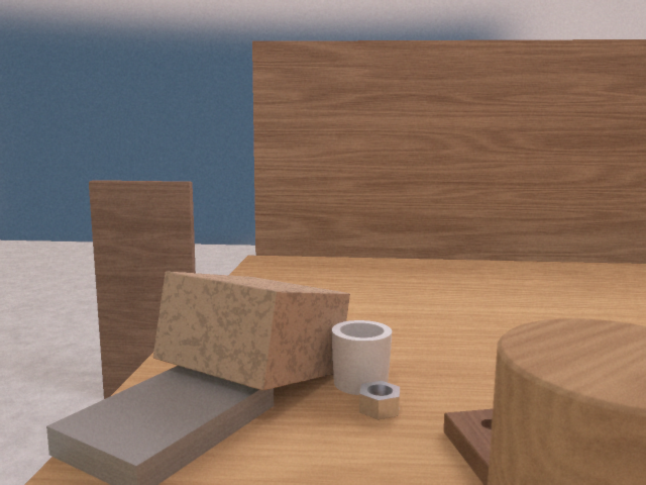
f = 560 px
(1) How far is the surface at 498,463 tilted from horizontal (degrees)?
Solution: 90°
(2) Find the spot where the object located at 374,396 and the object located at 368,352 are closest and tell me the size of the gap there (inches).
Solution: 0.2 inches
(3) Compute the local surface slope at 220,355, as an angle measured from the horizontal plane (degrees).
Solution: 76°
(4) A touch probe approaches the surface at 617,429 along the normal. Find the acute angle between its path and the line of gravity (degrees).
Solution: 90°
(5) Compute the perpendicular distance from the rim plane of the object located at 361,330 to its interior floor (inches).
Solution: 1.1 inches
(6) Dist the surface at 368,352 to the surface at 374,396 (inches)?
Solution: 1.0 inches
